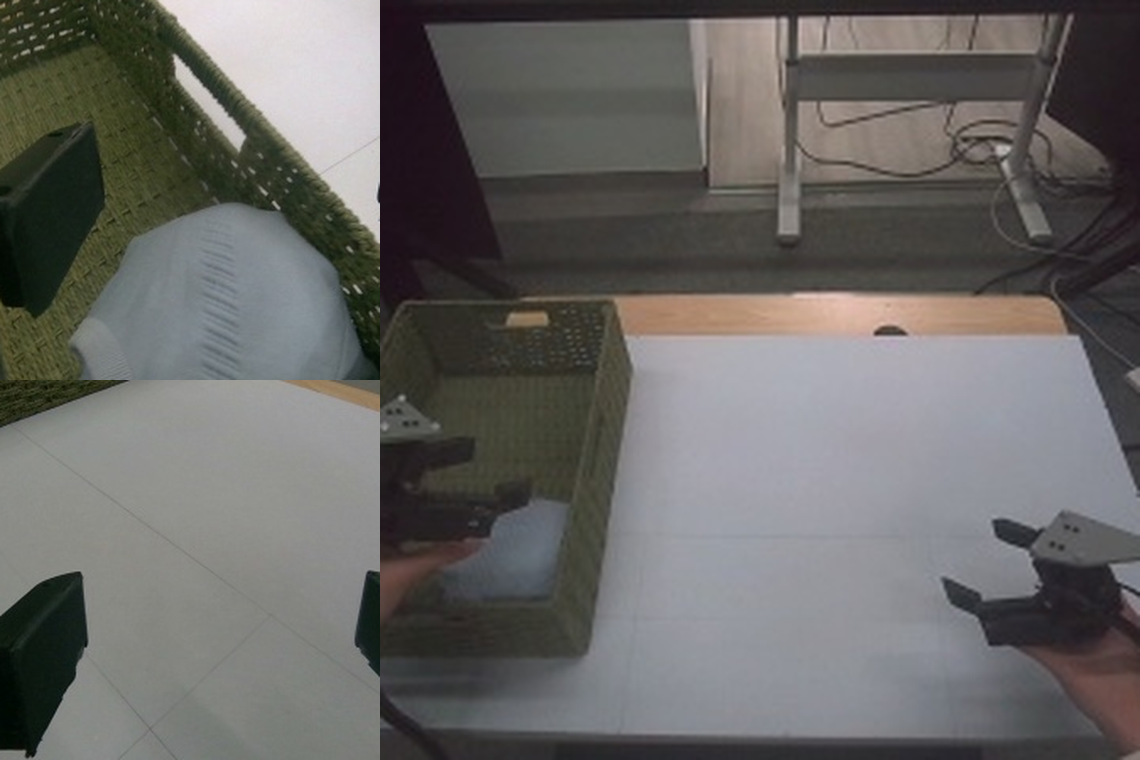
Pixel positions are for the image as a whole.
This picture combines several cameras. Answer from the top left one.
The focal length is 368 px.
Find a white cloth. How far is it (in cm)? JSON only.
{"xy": [230, 304], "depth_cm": 15.6}
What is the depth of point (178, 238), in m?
0.181
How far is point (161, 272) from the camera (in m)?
0.167
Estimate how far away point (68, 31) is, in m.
0.344
